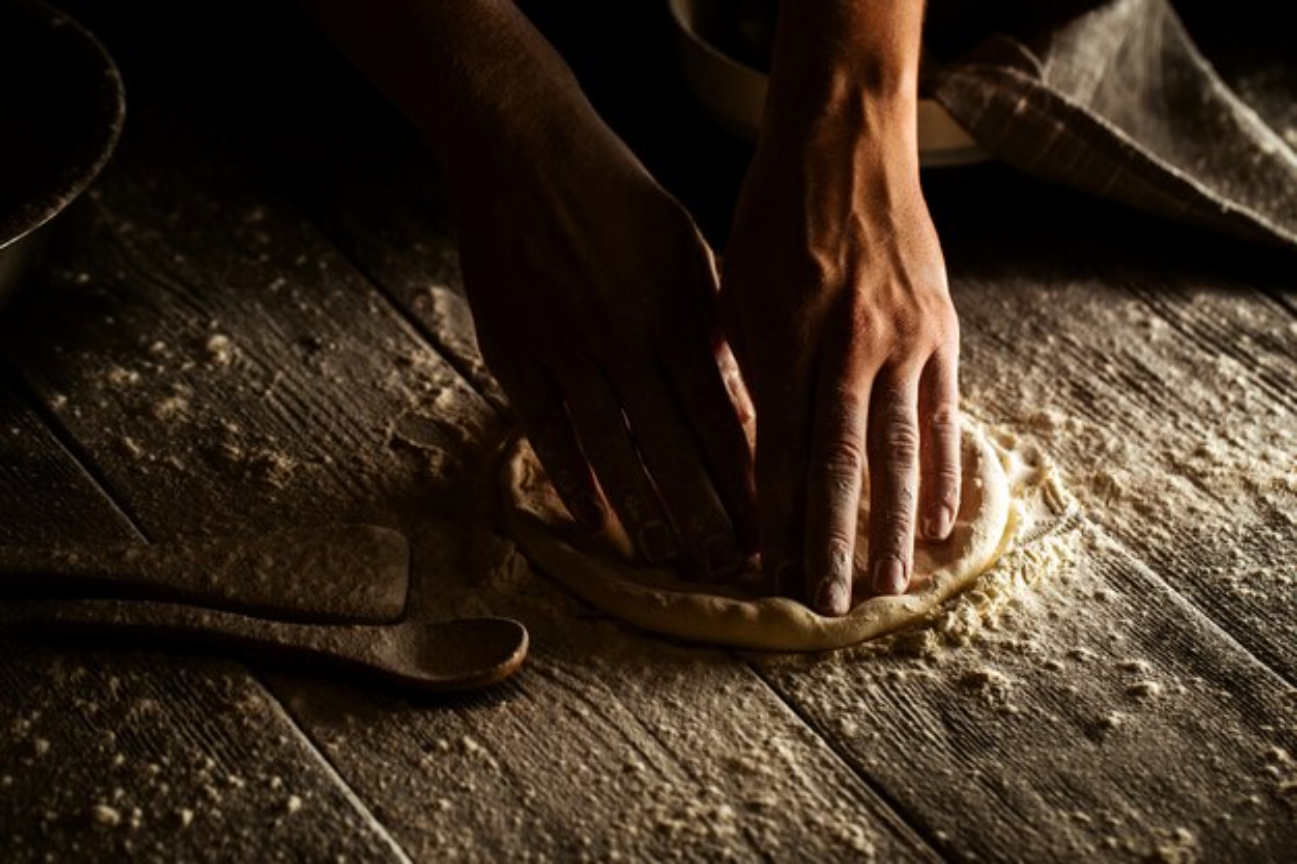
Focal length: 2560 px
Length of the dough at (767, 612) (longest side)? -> 18.0 cm
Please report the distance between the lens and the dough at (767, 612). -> 90.6 cm
